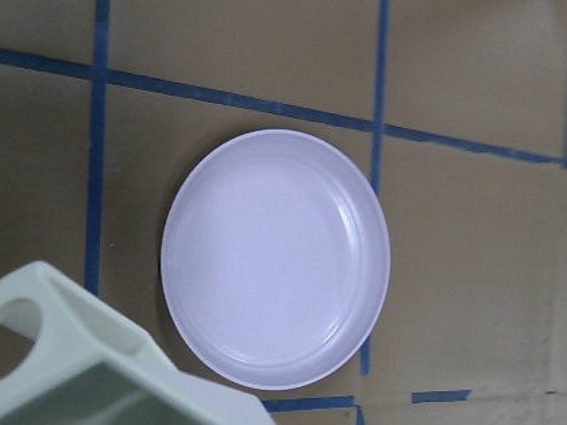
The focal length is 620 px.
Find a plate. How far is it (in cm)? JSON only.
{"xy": [276, 252], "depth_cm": 49.5}
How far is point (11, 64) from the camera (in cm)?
40.4
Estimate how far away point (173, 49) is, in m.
0.45
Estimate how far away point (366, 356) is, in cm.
54.9
